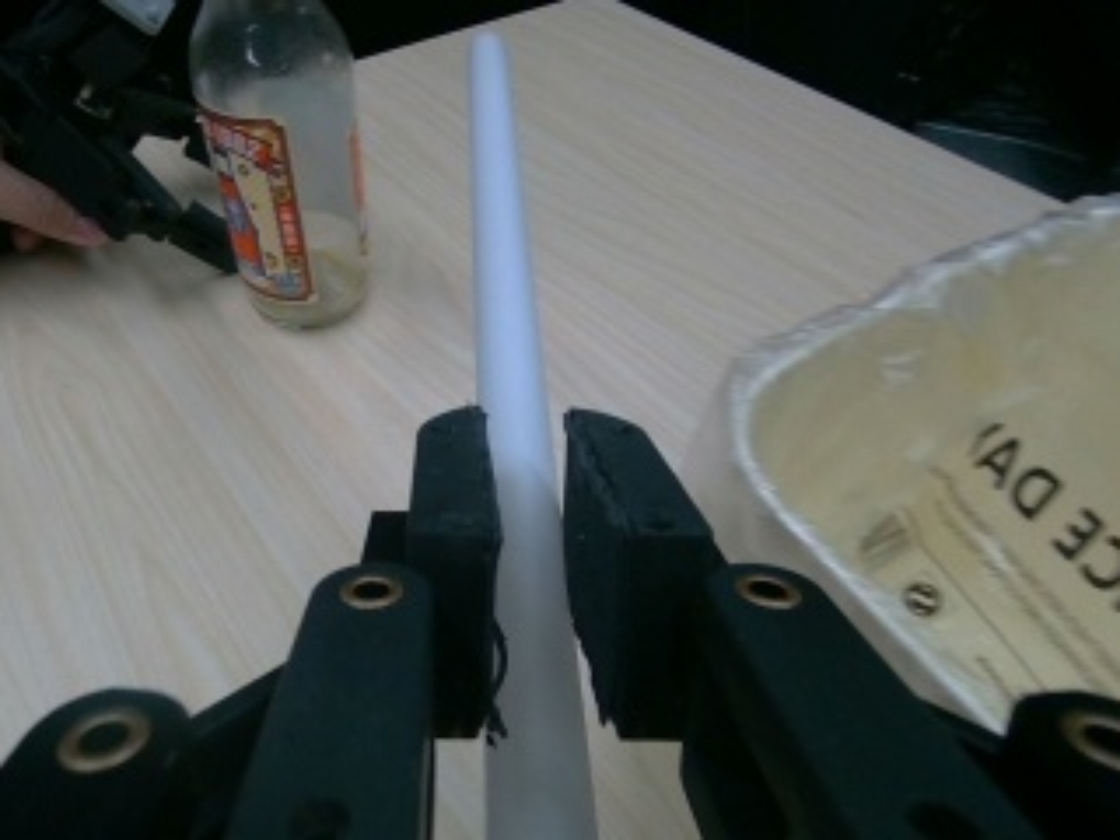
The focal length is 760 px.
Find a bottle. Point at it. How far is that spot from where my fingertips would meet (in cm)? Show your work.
Where the fingertips would meet: at (517, 463), depth ≈ 11.2 cm
Bottle: at (281, 159), depth ≈ 29.9 cm
Forward = object depth - fingertip depth = 29.9 - 11.2 = 18.7 cm
Right of the fingertips ≈ -7.8 cm
Down from the fingertips ≈ -10.9 cm
Distance = √(forward² + right² + down²) = √(18.7² + (-7.8)² + (-10.9)²) = 23.0 cm
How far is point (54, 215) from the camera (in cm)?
35.3
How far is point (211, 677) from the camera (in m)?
0.252
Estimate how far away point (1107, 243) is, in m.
0.189
